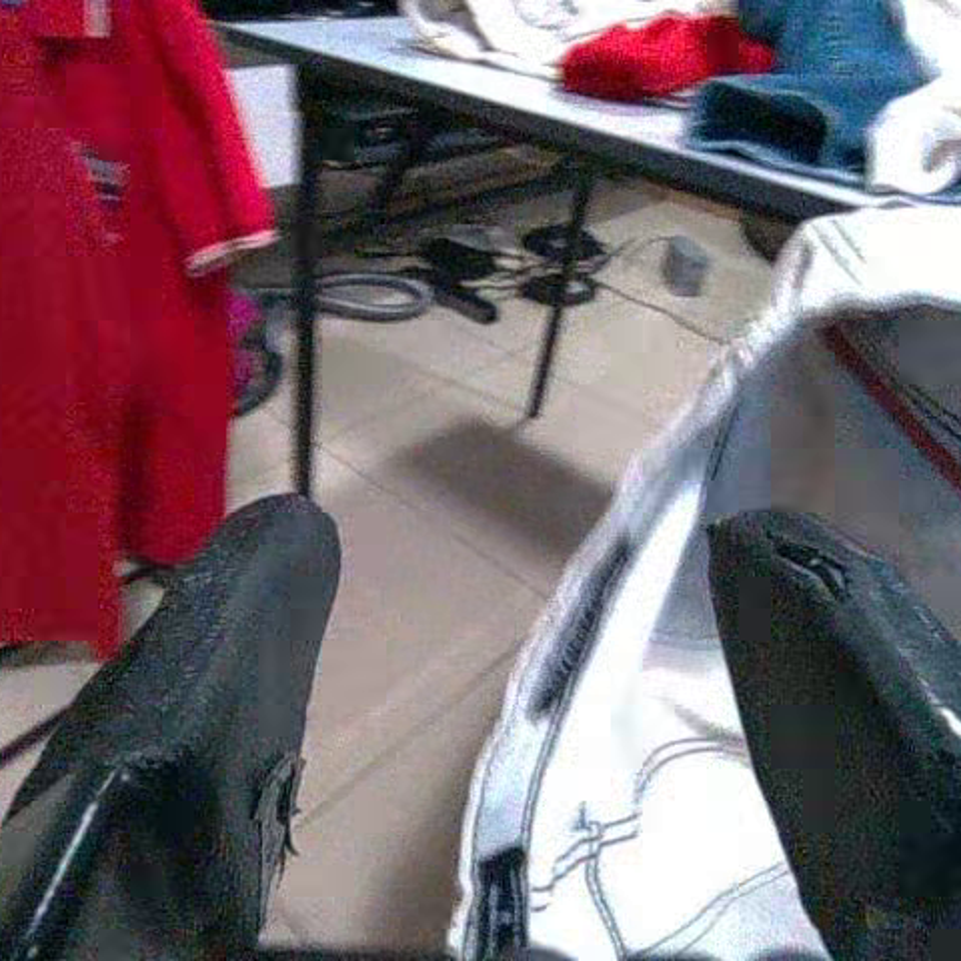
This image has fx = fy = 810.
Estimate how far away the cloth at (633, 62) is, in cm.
64.4
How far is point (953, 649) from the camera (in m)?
0.066
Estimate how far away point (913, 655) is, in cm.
6.5
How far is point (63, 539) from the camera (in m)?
0.794
